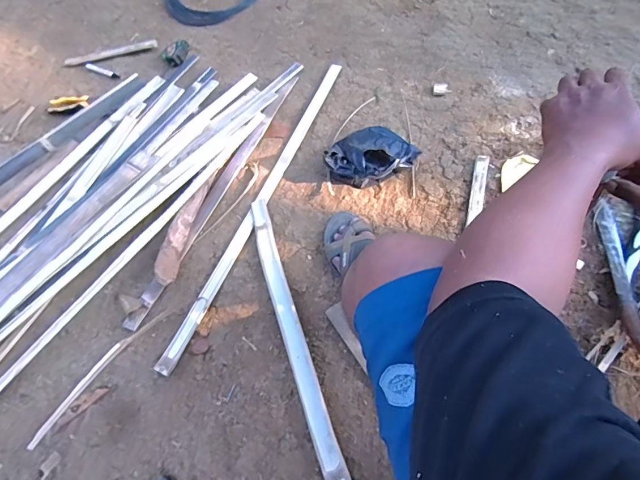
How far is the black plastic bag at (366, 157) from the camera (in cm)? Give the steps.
Endpoints: (331, 179), (411, 143)
Actual size ≈ 21.2 cm
Size in pixels = √((411 - 331)² + (179 - 143)²) = 88 px
Focal length ≈ 400 px
Distance from the camera = focal length × actual size / size in pixels = 400 × 21.2 / 88 = 96.4 cm
